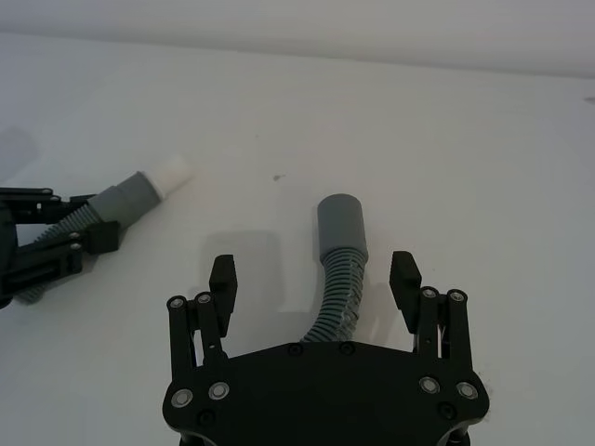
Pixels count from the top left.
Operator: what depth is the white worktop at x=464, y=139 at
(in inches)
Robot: around 10.5in
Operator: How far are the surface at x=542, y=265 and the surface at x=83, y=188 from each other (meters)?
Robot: around 0.295m
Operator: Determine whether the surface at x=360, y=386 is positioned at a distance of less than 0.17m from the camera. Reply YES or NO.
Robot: YES
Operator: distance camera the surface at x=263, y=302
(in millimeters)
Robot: around 202mm
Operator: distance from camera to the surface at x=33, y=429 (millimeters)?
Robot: around 168mm
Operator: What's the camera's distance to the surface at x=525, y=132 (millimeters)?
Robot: around 272mm
